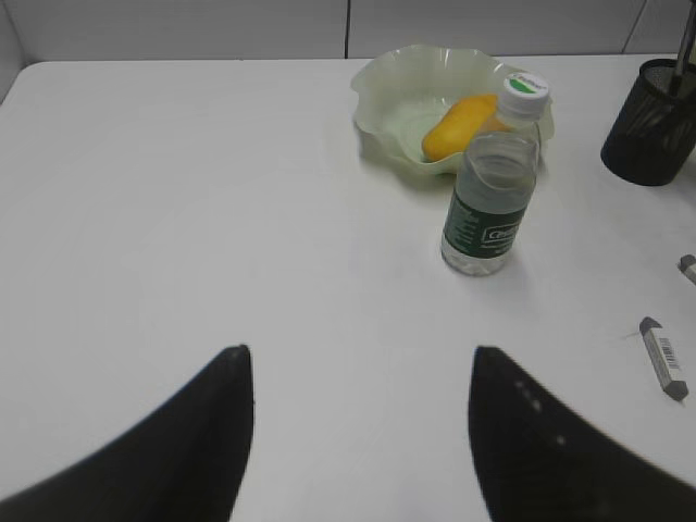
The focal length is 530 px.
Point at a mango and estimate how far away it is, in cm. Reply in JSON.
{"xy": [457, 121], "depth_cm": 52.9}
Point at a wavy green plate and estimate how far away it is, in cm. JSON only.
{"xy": [388, 85], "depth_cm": 60.4}
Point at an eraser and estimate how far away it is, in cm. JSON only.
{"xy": [662, 357], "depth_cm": 39.7}
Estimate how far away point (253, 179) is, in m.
0.528
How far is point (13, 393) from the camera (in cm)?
36.5
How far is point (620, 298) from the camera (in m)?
0.451
